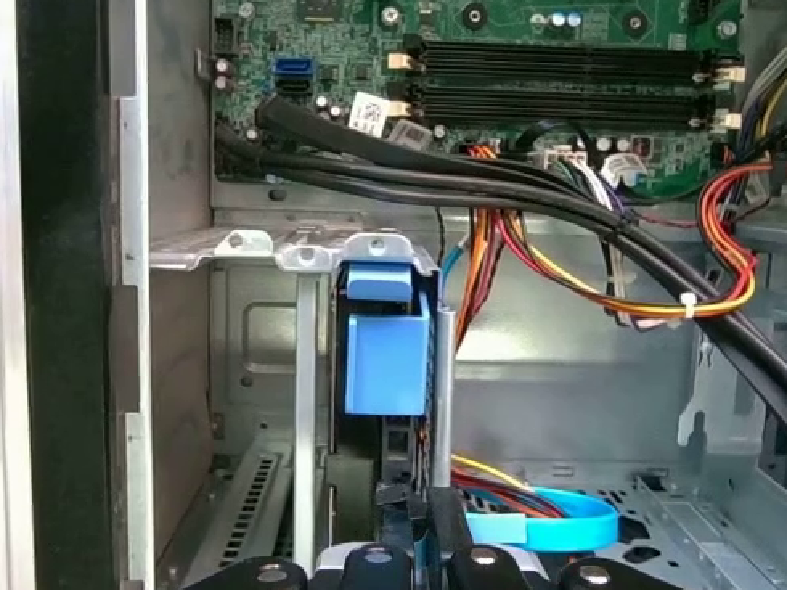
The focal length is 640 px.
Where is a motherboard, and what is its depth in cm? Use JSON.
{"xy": [436, 5], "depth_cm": 29.4}
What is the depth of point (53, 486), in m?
0.15
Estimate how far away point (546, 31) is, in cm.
29.6
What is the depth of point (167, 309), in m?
0.25
